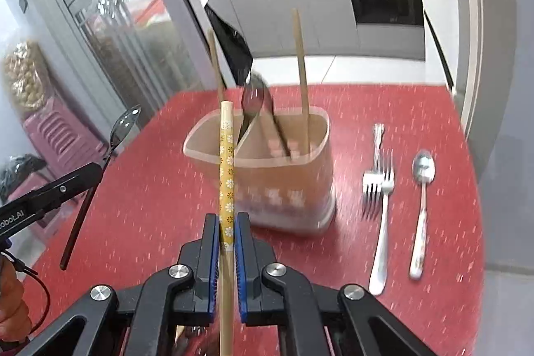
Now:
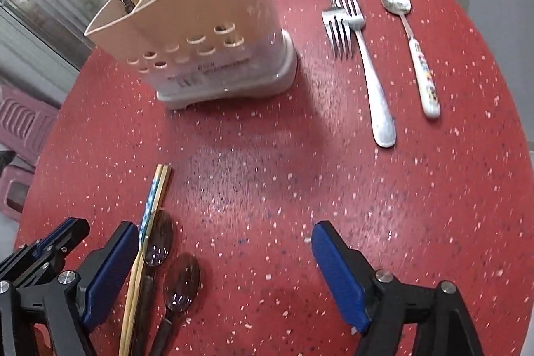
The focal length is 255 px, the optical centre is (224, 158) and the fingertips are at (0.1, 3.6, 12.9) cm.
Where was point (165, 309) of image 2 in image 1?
out of view
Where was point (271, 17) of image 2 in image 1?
[327, 181]
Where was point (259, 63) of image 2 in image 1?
[308, 215]
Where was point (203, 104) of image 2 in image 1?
[257, 227]
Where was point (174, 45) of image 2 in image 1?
[254, 187]
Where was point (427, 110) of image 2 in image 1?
[412, 273]
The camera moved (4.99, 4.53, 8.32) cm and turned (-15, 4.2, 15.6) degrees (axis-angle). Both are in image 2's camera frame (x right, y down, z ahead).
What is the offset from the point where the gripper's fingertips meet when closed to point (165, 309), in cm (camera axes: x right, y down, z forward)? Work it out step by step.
In image 1: out of view, so can't triangulate
Estimated depth ≈ 18.2 cm
Right of the camera ≈ -4.9 cm
Down from the camera ≈ 12.7 cm
From the fingertips = (right, down, depth) − fingertips = (-4.9, 12.7, 18.2) − (0.1, 3.6, 12.9) = (-5.0, 9.1, 5.3) cm
Is that point where the fingertips would close? no
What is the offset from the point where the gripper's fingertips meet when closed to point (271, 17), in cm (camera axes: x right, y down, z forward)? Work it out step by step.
In image 1: (327, 181)
Lens distortion: too large to triangulate
Estimated depth ≈ 17.0 cm
Right of the camera ≈ 3.6 cm
Down from the camera ≈ -10.7 cm
From the fingertips = (right, down, depth) − fingertips = (3.6, -10.7, 17.0) − (0.1, 3.6, 12.9) = (3.5, -14.3, 4.1) cm
Is that point where the fingertips would close? no
